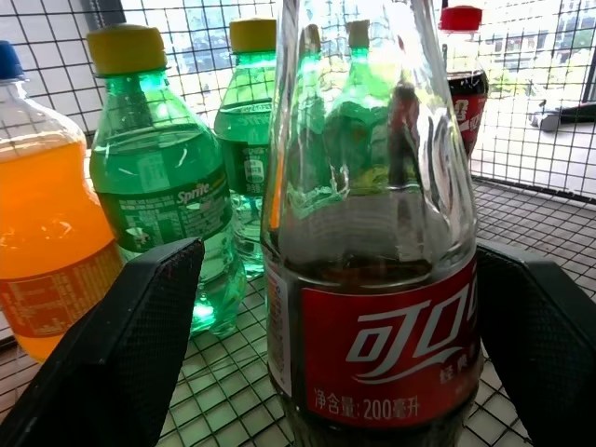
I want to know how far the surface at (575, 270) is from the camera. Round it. Maybe 23 centimeters.
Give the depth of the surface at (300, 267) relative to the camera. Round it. 7 centimeters or so.
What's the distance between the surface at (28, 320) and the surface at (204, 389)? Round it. Roughly 9 centimeters in a straight line.
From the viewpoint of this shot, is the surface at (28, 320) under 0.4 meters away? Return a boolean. true
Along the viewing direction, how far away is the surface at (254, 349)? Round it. 20 centimeters or so.
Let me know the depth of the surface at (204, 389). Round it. The depth is 18 centimeters.
